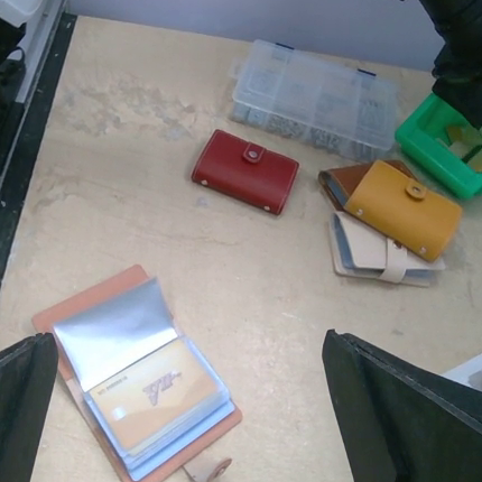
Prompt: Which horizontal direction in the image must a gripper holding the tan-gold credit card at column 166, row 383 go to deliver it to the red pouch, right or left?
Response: right

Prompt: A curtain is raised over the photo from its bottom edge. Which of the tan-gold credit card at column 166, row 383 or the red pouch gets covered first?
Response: the tan-gold credit card

